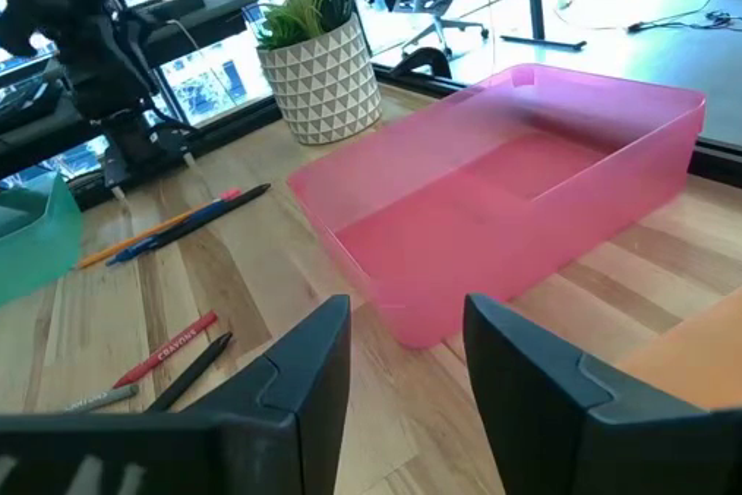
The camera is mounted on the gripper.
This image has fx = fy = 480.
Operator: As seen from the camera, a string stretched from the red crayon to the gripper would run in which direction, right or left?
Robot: Right.
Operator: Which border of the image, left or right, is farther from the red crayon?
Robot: Right.
